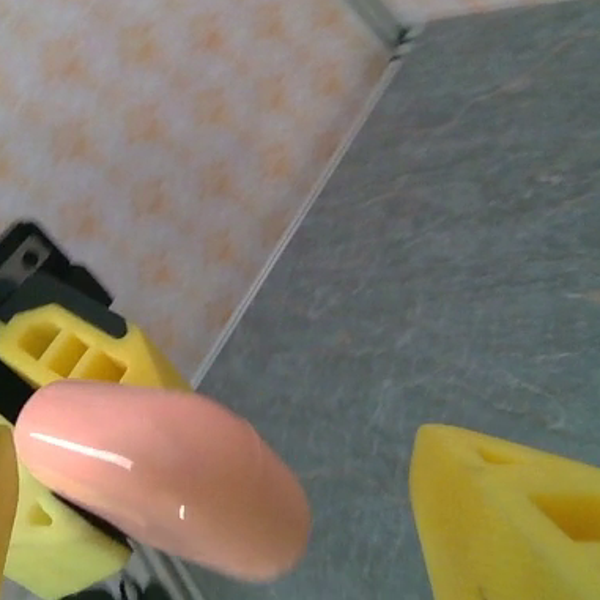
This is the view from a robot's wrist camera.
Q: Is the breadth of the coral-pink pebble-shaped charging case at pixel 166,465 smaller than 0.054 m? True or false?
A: True
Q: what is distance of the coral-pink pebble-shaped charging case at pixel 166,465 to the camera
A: It's about 10.2 cm away.
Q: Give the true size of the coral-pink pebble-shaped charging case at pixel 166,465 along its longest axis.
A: That's around 5.9 cm.
